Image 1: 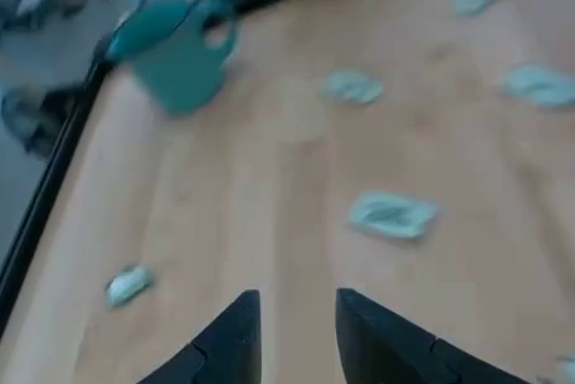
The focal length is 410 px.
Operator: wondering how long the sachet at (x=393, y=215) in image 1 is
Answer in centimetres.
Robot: 5.9 cm.
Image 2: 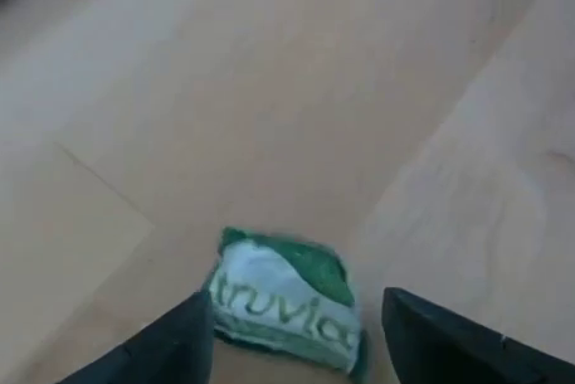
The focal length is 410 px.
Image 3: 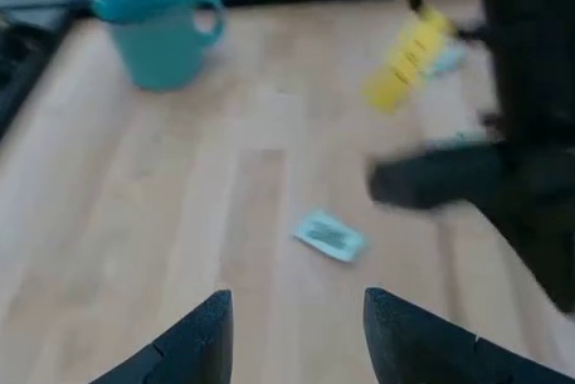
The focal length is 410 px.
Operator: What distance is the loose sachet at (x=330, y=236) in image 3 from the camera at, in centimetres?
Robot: 36.1 cm.
